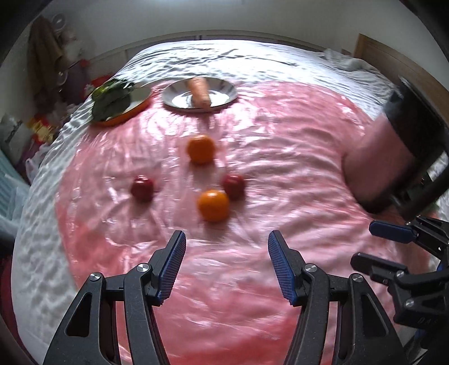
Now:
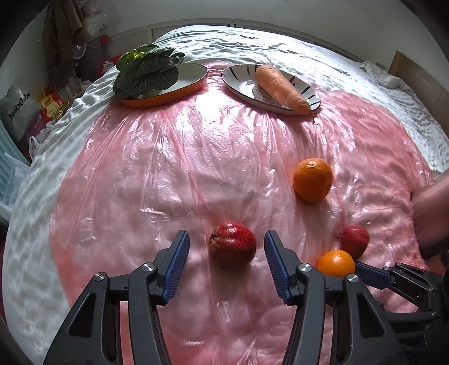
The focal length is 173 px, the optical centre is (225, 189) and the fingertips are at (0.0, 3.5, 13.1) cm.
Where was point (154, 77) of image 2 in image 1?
[116, 103]
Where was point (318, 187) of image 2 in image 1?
[201, 152]
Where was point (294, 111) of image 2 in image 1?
[203, 108]
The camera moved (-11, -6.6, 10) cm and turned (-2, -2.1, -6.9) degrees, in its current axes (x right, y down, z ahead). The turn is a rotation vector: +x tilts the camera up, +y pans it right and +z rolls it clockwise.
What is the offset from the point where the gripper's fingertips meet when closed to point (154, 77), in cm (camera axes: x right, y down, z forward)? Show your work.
Same point in image 1: (116, 103)
Lens distortion: too large to triangulate
Estimated depth ≈ 21.8 cm
Right of the camera ≈ -11.4 cm
Down from the camera ≈ -18.1 cm
Offset = (right, down, depth) - fingertips = (-11.4, -18.1, 21.8) - (0.0, 3.5, 13.1) = (-11.4, -21.6, 8.7) cm
Is that point where the fingertips would close? no
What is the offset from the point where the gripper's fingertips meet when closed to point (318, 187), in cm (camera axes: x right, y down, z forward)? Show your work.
Same point in image 1: (201, 152)
Lens distortion: too large to triangulate
Estimated depth ≈ 14.7 cm
Right of the camera ≈ 8.9 cm
Down from the camera ≈ -0.1 cm
Offset = (right, down, depth) - fingertips = (8.9, -0.1, 14.7) - (0.0, 3.5, 13.1) = (8.9, -3.6, 1.6) cm
Is that point where the fingertips would close? no
